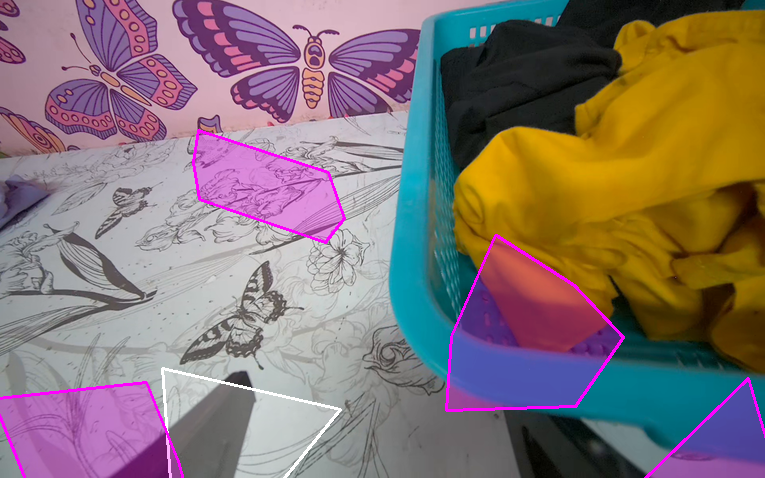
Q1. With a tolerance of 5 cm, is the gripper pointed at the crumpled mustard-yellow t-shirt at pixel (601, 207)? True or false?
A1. false

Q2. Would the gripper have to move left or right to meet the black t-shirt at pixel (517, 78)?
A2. right

